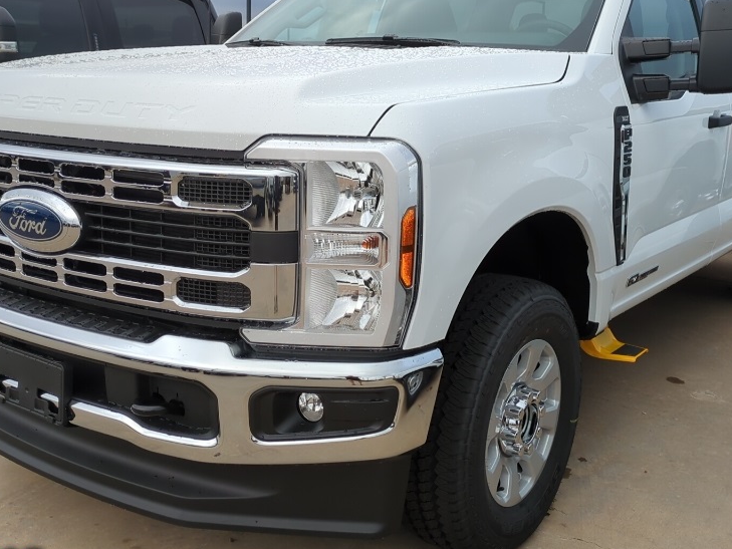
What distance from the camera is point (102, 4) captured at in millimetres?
5957

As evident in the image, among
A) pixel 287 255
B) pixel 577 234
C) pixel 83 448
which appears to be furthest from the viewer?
pixel 577 234

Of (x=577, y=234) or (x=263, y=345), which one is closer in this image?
(x=263, y=345)

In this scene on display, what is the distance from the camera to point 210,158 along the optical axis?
6.86ft

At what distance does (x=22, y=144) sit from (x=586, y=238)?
5.75 ft

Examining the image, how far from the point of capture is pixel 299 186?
2033 millimetres

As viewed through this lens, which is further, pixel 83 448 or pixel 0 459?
pixel 0 459

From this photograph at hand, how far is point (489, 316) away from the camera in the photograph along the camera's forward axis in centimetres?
243

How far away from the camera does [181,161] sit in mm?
2114

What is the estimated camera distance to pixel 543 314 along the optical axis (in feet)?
8.50

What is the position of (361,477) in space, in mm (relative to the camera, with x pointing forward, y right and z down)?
(2241, -9, 506)

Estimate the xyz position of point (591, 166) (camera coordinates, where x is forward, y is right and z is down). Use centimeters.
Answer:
(284, 73, -35)

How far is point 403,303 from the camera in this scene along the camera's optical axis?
2.09 metres

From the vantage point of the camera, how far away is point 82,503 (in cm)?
302

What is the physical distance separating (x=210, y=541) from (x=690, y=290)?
4.33 meters

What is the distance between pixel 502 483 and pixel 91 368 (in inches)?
47.8

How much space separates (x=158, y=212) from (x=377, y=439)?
2.49 ft

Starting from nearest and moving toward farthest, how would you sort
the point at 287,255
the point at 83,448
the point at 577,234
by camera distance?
1. the point at 287,255
2. the point at 83,448
3. the point at 577,234

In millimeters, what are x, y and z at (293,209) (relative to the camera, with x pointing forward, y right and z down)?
(2037, -165, -149)

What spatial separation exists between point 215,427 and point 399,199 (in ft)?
2.30

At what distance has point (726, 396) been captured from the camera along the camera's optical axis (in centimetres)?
409

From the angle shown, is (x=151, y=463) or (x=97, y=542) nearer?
(x=151, y=463)

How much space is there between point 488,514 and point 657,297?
3779 millimetres
